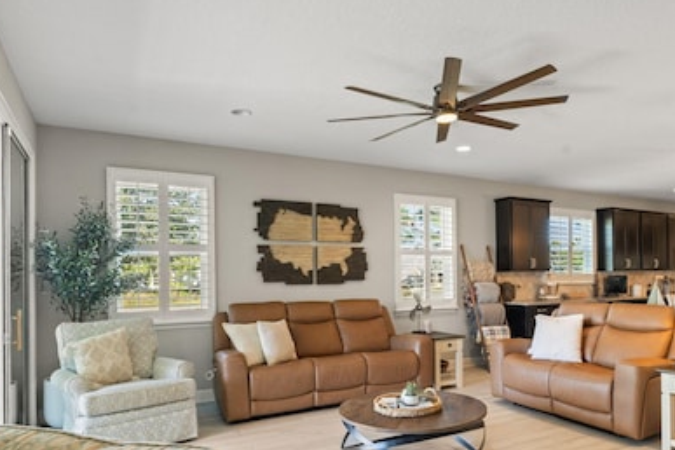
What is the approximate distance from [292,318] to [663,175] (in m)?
5.19

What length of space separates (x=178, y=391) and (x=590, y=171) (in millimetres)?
5478

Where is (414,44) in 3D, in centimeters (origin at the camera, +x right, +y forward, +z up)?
(46, 304, 103)

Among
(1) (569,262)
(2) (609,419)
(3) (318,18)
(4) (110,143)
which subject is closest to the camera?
(3) (318,18)

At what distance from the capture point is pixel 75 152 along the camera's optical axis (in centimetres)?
502

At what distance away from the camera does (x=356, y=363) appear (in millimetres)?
4847

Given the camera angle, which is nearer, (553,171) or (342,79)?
(342,79)

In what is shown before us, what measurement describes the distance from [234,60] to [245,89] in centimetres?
50

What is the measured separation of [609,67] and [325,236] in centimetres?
349

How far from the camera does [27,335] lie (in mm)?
4381

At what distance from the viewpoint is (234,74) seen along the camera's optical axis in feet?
11.9

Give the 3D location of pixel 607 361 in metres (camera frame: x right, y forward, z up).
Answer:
(2.27, 3.95, -1.14)

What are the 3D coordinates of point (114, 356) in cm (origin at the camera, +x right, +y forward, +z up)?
(-169, 406, -103)

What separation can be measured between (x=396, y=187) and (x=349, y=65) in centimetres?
319

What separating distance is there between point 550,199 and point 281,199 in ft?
14.0

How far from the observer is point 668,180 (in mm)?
6771

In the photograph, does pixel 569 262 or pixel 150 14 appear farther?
pixel 569 262

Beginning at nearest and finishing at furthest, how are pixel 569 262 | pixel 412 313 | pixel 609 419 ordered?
1. pixel 609 419
2. pixel 412 313
3. pixel 569 262

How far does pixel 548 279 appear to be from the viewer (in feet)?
24.6

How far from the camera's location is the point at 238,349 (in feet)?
15.5

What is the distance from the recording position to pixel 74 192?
16.3ft

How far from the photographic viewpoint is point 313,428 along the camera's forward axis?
4168 mm

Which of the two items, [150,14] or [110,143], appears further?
[110,143]
